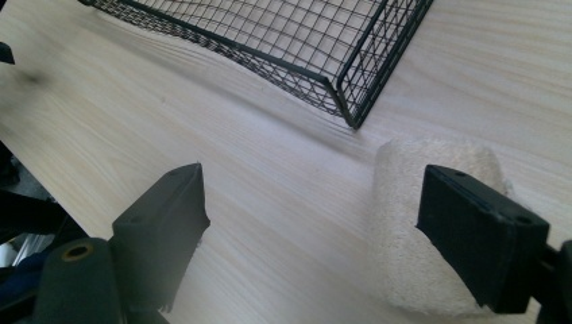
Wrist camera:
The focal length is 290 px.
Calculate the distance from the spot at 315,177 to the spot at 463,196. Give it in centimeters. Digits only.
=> 13.9
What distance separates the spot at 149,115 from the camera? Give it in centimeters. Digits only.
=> 28.7
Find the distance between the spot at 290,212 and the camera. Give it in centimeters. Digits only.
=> 21.3
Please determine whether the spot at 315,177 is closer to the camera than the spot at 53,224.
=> Yes.
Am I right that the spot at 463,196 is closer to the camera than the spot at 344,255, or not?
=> Yes.
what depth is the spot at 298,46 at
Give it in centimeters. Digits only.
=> 23.8
